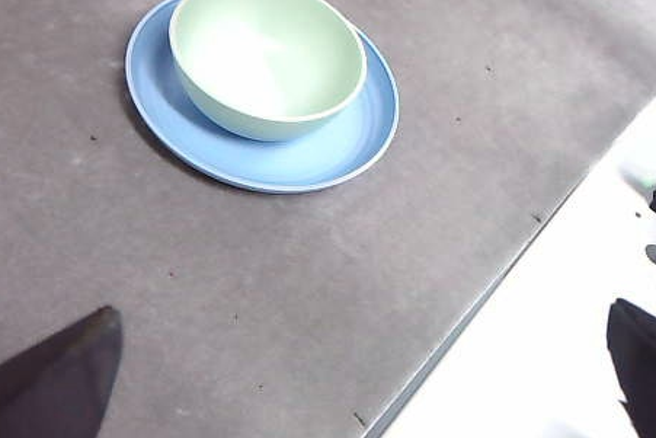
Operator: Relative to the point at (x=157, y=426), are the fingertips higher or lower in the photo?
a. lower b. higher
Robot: b
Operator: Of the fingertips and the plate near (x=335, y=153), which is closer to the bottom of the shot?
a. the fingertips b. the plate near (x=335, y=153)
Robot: a
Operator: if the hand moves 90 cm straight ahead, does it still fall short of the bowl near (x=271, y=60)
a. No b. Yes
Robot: a
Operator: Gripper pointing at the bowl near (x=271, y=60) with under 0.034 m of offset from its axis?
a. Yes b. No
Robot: b
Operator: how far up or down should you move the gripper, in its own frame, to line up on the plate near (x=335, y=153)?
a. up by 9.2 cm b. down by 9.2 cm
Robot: b
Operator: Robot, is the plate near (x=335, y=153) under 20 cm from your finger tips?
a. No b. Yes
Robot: a
